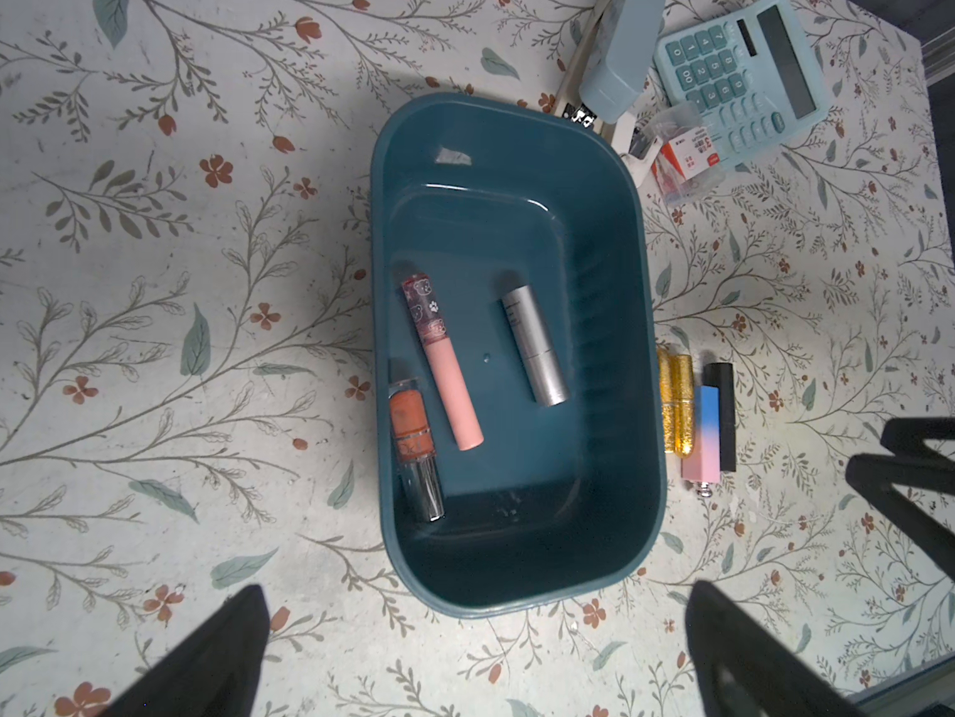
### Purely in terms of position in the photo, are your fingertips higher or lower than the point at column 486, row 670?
The fingertips are higher in the photo.

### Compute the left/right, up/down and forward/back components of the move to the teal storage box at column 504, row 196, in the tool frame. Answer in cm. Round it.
Move the gripper 2 centimeters to the right, 5 centimeters up and 25 centimeters forward.

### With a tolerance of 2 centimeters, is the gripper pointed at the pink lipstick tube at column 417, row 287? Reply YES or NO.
NO

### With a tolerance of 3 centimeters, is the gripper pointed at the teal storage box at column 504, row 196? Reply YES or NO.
NO

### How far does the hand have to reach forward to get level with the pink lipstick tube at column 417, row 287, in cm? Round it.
18 centimeters in the pointing direction.

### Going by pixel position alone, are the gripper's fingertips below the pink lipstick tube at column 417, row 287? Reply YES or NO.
YES.

